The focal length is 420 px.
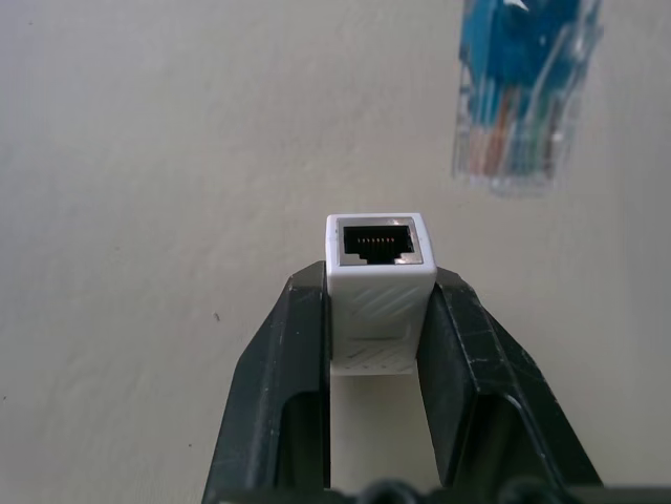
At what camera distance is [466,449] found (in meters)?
0.07

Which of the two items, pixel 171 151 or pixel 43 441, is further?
pixel 171 151

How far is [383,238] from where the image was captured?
86 millimetres

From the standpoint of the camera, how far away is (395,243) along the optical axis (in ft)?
0.28

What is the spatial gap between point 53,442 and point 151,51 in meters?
0.12

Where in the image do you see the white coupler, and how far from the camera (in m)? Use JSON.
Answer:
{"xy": [379, 252], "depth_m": 0.085}

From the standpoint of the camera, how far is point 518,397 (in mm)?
61

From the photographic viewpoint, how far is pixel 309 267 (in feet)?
0.29

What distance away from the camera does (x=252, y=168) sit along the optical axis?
0.413 feet

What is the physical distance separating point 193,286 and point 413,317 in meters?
0.06

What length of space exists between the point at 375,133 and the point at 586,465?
0.11 m

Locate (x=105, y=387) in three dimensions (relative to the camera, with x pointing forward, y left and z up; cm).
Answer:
(10.0, 5.6, -3.3)

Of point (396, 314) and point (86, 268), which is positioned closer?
point (396, 314)

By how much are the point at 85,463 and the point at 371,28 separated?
0.16 metres

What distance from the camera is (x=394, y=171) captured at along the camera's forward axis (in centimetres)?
13.1

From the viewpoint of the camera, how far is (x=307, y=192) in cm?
12.5

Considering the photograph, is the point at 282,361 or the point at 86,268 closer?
the point at 282,361

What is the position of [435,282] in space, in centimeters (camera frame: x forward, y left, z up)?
(8.4, -2.0, -0.6)
